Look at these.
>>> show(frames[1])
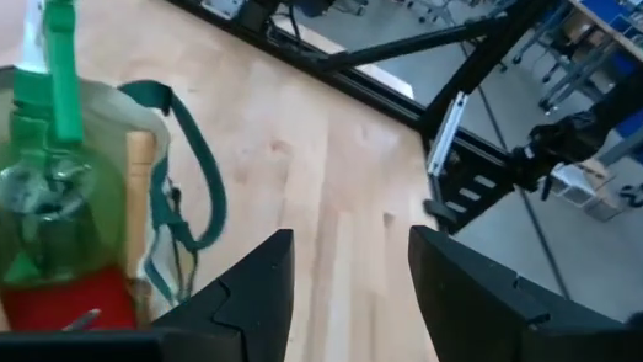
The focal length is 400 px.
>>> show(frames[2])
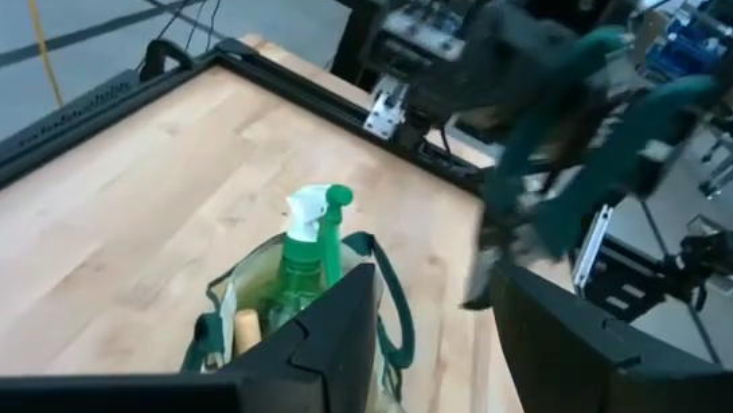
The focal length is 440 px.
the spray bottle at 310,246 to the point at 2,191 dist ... 34.0 centimetres
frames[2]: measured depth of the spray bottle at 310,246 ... 33.5 centimetres
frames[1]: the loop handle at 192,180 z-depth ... 41.1 centimetres
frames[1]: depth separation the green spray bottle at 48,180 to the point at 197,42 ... 36.5 centimetres
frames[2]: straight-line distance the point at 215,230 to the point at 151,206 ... 7.5 centimetres
